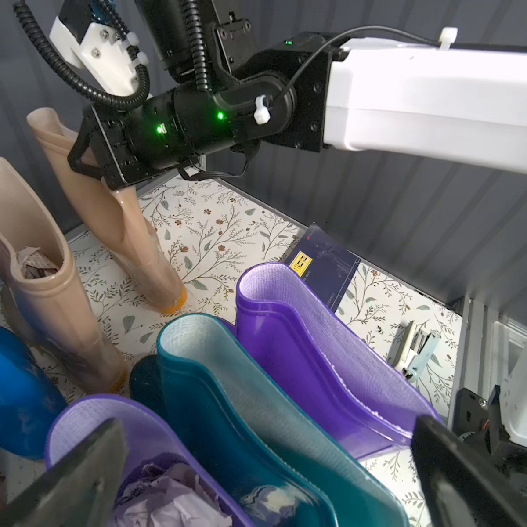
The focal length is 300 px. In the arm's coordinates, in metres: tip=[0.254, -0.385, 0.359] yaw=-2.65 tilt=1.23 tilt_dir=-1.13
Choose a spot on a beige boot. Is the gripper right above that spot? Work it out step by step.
Beige boot: at (156, 282)
Going straight down, the gripper lands at: (237, 492)
Error right in the image: about -0.125 m
Error up in the image: about 0.247 m
Image right, in the arm's axes = (cos(yaw), sin(yaw)) = (cos(-2.65), sin(-2.65)) = (-0.882, -0.472)
Image up, in the arm's axes = (-sin(yaw), cos(yaw)) = (0.472, -0.882)
Move = error right * image right + error up * image up = -0.125 * (-0.882, -0.472) + 0.247 * (0.472, -0.882) = (0.227, -0.159) m
New position = tip + move = (0.254, -0.385) + (0.227, -0.159) = (0.481, -0.544) m
Distance to move = sqrt(0.227^2 + (-0.159)^2) = 0.277 m
Lined up (within 0.02 m)? 0.277 >= 0.02, so no
